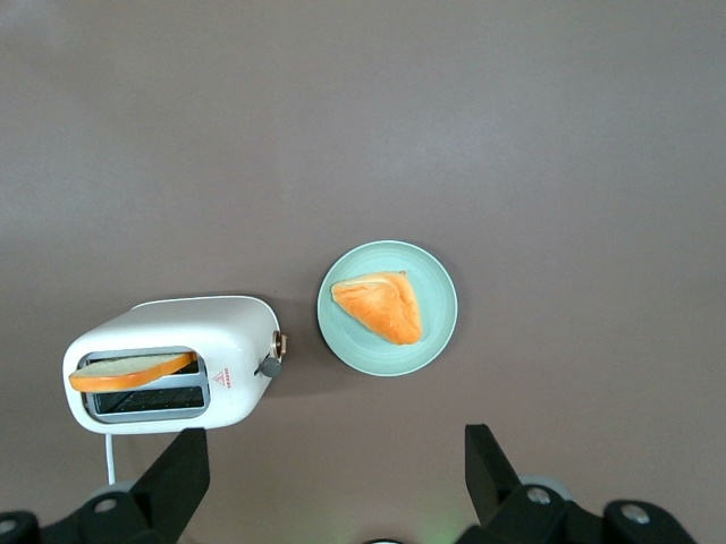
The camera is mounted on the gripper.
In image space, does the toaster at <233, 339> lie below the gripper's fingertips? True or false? false
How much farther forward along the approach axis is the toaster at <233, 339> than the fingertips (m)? about 0.338 m
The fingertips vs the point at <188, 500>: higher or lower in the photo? higher
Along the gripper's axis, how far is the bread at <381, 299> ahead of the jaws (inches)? about 17.5 in
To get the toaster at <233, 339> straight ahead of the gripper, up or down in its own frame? down
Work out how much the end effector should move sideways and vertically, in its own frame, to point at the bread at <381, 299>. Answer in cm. right by 2.6 cm, then down by 4.1 cm
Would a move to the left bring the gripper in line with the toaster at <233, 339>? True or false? true
